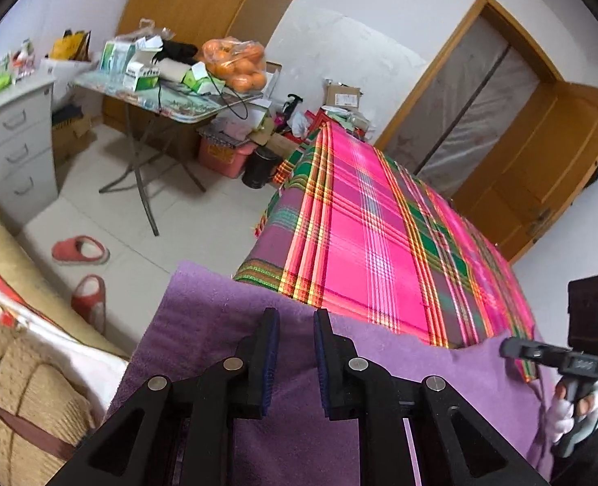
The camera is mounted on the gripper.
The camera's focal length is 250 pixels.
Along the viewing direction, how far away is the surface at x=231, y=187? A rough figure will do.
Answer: Roughly 53 in.
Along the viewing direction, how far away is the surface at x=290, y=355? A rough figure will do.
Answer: Roughly 5 in.
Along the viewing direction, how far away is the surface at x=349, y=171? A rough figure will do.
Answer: Roughly 14 in.
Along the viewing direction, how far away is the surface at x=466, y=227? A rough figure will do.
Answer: Roughly 21 in.
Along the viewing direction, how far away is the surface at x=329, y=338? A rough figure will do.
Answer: Roughly 4 in.
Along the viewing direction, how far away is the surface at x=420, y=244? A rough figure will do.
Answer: Roughly 12 in.
